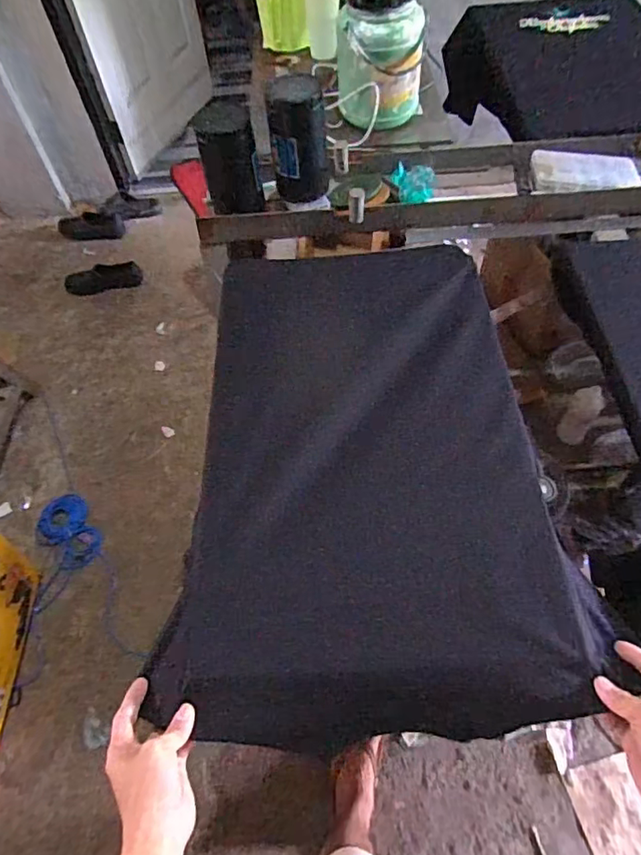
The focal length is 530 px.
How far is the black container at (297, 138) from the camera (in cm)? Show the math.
Opposite edges: (292, 74), (303, 203)
True size ≈ 21.3 cm
Apparent size = √((303 − 292)² + (203 − 74)²) = 129 px
Distance from the camera = focal length × true size ÷ apparent size = 530 × 21.3 ÷ 129 = 87.5 cm
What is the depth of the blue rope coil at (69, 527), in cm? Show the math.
Opposite edges: (53, 499), (84, 567)
True size ≈ 22.4 cm
Apparent size = √((84 − 53)² + (567 − 499)²) = 75 px
Distance from the camera = focal length × true size ÷ apparent size = 530 × 22.4 ÷ 75 = 158.3 cm
